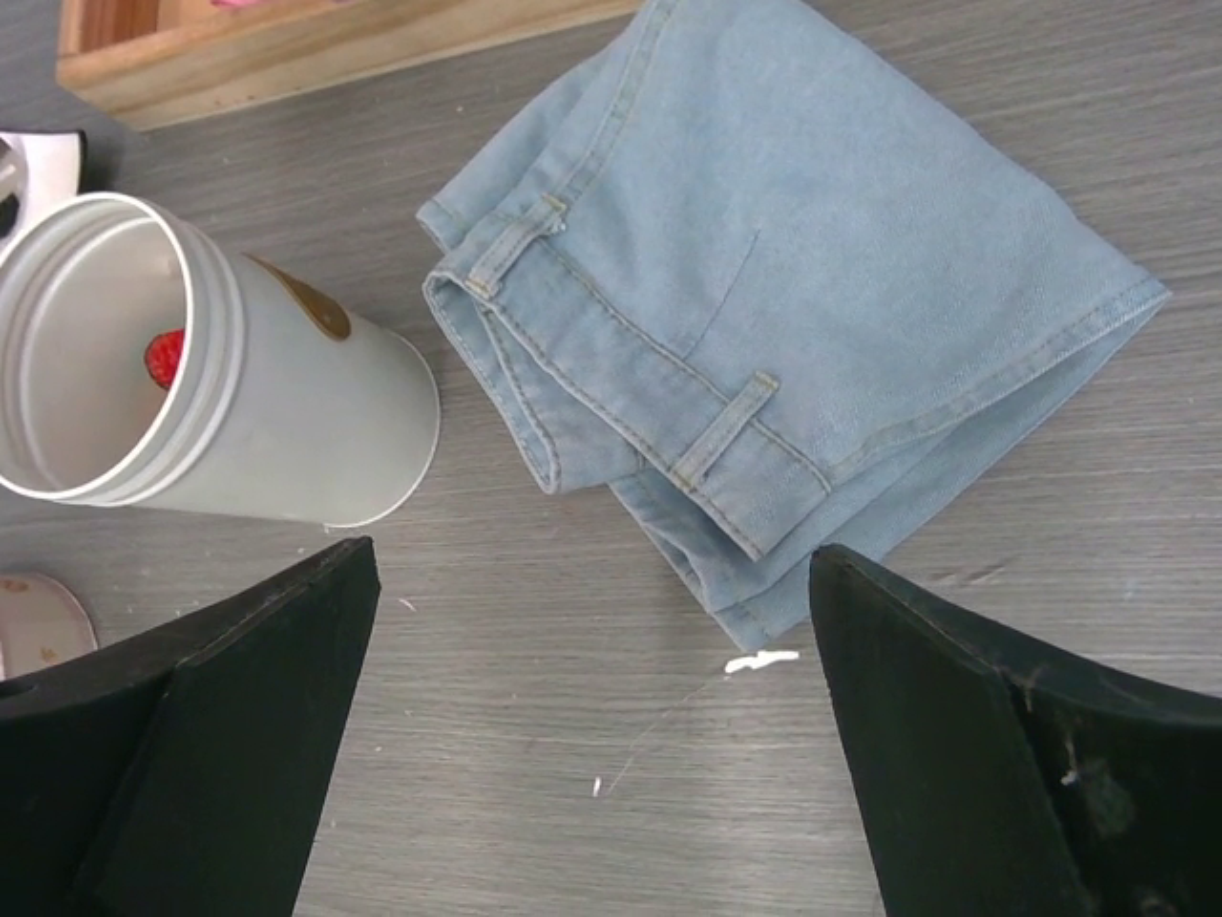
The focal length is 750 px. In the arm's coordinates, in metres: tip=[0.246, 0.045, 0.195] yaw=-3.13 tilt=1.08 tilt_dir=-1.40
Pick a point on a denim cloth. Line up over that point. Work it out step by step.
Denim cloth: pixel (749, 291)
Where the gripper would land: (709, 580)
Gap right in the image ≈ 0.017 m
Gap up in the image ≈ 0.122 m
Image right, in the arm's axes = (cos(yaw), sin(yaw)) = (cos(-3.13), sin(-3.13)) = (-1.000, -0.012)
Image up, in the arm's axes = (-sin(yaw), cos(yaw)) = (0.012, -1.000)
Move = gap right * image right + gap up * image up = 0.017 * (-1.000, -0.012) + 0.122 * (0.012, -1.000) = (-0.016, -0.122) m
New position = tip + move = (0.246, 0.045) + (-0.016, -0.122) = (0.230, -0.077) m
Length of the move = sqrt((-0.016)^2 + (-0.122)^2) = 0.123 m
Lined up to begin with (within 0.02 m)? 0.123 >= 0.02, so no
